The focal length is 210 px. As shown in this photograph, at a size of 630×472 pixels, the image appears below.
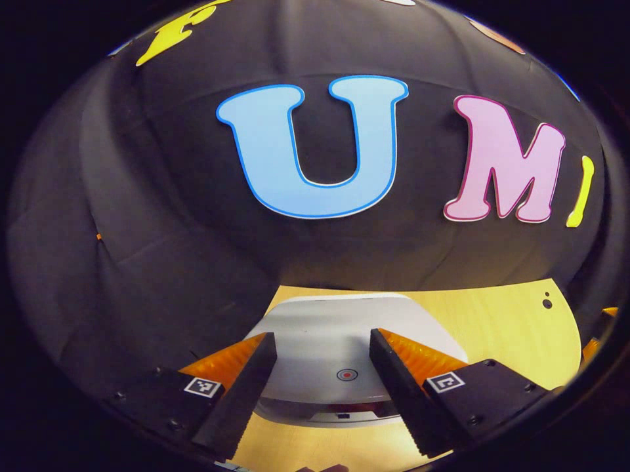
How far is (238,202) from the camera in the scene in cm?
45.1

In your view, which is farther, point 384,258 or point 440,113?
point 384,258

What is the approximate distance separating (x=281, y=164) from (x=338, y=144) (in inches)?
4.49

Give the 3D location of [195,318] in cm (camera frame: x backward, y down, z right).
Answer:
(-64.0, 34.9, -45.0)

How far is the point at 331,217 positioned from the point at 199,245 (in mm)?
419

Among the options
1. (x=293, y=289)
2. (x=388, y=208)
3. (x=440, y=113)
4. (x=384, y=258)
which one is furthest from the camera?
(x=293, y=289)

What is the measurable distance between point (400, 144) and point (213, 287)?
73.9cm

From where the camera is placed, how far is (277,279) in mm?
628

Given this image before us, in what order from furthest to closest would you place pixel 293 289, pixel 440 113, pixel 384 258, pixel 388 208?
pixel 293 289
pixel 384 258
pixel 388 208
pixel 440 113

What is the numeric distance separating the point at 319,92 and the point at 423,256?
47.5cm

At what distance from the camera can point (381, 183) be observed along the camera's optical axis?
1.207 feet

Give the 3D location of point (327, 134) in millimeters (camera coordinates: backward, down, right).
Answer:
(-322, -198, 20)

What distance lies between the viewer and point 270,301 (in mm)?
724

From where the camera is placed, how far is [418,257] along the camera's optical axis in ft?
1.589

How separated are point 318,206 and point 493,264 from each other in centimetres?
54.1

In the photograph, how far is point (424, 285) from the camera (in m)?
0.564

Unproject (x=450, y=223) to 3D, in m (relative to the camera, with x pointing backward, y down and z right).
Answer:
(-0.396, -0.033, 0.300)

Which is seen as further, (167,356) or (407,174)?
(167,356)

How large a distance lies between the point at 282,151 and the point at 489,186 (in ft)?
1.404

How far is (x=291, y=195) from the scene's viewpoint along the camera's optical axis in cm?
40.9

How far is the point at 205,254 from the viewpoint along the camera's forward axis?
1.948 ft

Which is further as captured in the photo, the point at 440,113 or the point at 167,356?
the point at 167,356

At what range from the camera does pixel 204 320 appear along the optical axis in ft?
2.189
